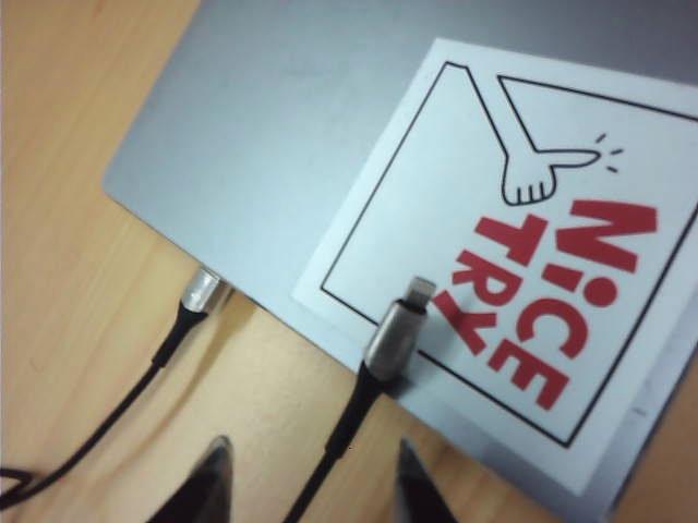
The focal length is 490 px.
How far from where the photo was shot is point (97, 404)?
0.705 feet

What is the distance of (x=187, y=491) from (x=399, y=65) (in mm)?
131

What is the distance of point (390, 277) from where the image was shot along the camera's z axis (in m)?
0.134

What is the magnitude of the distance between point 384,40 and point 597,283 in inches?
4.11

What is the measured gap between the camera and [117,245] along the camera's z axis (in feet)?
0.798

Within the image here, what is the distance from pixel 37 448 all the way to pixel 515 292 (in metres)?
0.229

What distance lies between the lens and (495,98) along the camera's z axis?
13.5 centimetres

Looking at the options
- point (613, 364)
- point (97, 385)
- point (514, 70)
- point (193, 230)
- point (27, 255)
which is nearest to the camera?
point (613, 364)

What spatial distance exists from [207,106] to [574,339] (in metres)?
0.164

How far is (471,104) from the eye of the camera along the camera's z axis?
13.9 cm

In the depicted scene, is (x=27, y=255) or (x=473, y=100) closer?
(x=473, y=100)

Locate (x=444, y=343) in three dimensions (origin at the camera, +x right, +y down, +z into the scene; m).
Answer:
(0.021, 0.020, 0.121)

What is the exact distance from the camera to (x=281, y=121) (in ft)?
0.579

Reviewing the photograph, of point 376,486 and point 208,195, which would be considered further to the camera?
point 208,195

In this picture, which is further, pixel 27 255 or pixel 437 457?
pixel 27 255

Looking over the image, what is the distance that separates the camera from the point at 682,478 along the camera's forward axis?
0.350 feet

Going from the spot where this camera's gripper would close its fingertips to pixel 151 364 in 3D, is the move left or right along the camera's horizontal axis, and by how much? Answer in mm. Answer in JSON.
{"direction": "left", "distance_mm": 68}

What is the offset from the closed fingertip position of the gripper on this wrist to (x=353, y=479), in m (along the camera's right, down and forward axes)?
(0.008, 0.026, 0.050)

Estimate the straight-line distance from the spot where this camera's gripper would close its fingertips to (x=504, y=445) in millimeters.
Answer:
43

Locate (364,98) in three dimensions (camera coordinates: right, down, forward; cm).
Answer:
(0.2, -5.3, 16.0)

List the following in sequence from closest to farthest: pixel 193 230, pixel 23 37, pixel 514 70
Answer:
pixel 514 70 < pixel 193 230 < pixel 23 37

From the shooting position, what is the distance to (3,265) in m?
0.299

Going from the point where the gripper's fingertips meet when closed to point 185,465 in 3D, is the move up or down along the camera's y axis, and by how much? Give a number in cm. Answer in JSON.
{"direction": "down", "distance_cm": 3.5}

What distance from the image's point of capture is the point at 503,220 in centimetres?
12.3

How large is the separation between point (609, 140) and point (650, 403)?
0.060m

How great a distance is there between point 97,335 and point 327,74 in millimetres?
158

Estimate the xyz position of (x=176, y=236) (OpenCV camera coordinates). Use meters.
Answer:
(-0.069, -0.010, 0.187)
